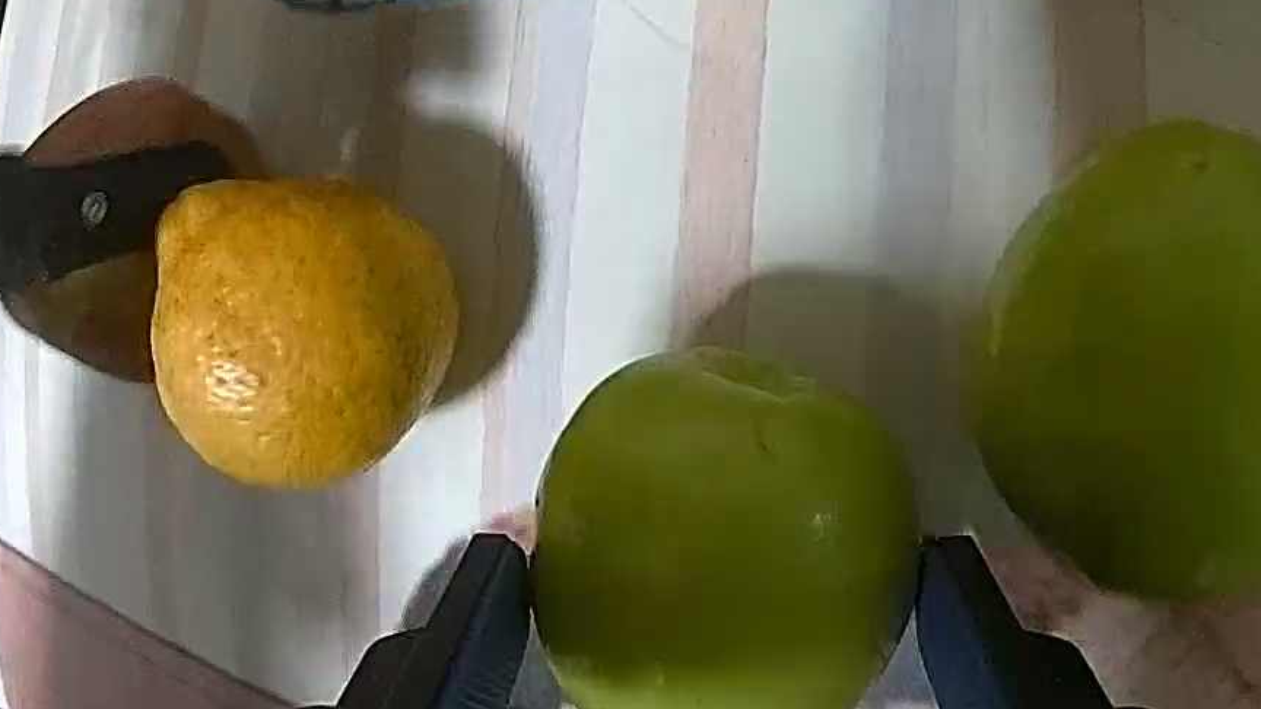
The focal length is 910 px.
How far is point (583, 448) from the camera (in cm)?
10.9
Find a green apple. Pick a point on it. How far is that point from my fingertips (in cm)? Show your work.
Where the fingertips would meet: pixel (726, 574), depth ≈ 12.9 cm
Green apple: pixel (729, 521), depth ≈ 9.9 cm
Forward = object depth - fingertip depth = 9.9 - 12.9 = -3.0 cm
Right of the fingertips ≈ 0.0 cm
Down from the fingertips ≈ -1.5 cm
Straight-line distance = √(forward² + right² + down²) = √((-3.0)² + 0.0² + (-1.5)²) = 3.4 cm
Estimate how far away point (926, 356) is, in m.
0.14
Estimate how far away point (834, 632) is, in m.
0.10
